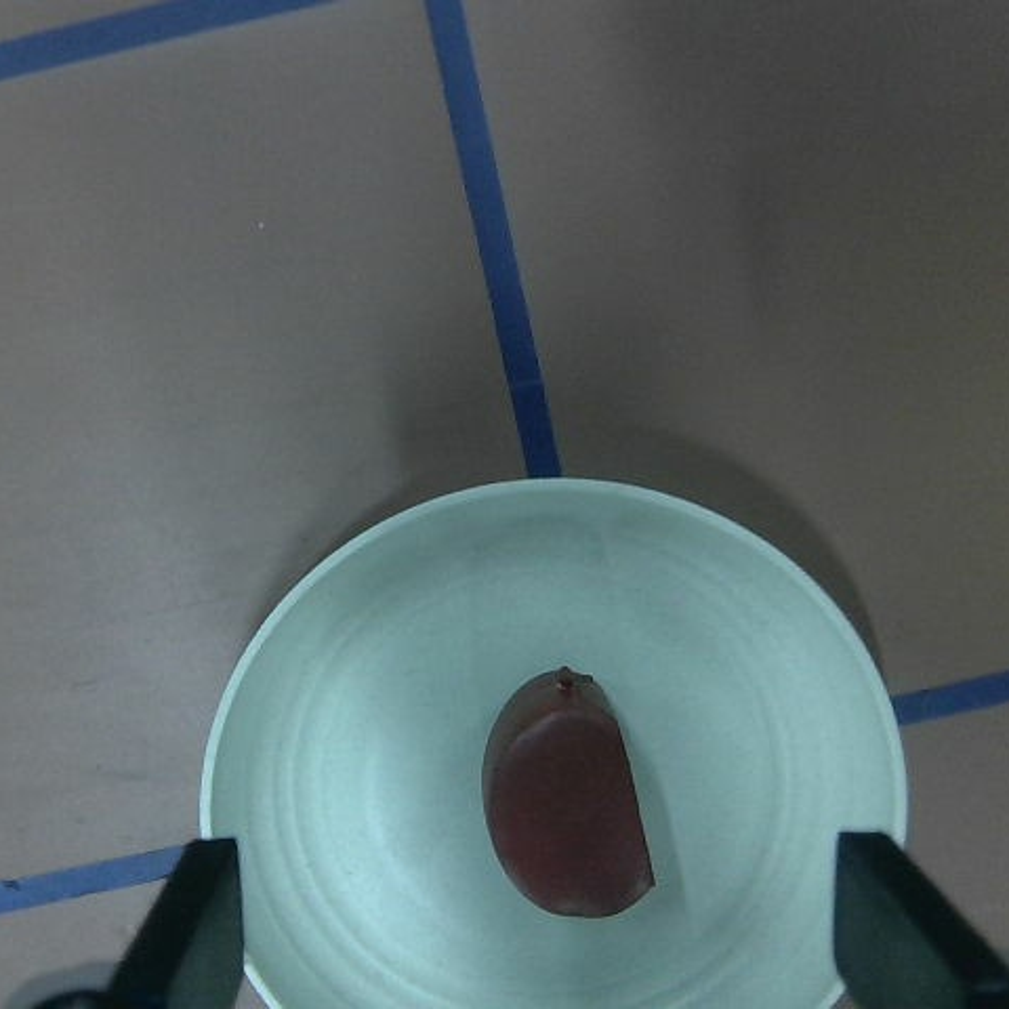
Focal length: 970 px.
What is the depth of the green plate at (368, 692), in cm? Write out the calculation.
Actual size ≈ 19.2 cm
Edges: (209, 744), (898, 744)
Size in pixels = 898 - 209 = 689 px
Depth = focal length * actual size / size in pixels = 970 * 19.2 / 689 = 27.0 cm
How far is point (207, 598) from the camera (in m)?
0.290
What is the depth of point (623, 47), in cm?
26.5
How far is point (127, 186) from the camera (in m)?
0.271
